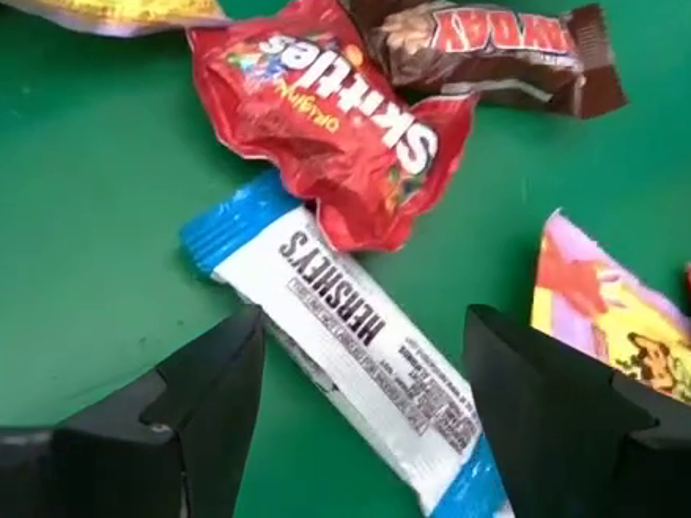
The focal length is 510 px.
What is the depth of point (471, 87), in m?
0.158
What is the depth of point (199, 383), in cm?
6.9
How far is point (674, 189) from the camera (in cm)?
19.0
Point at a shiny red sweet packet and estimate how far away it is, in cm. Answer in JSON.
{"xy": [306, 111], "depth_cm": 12.5}
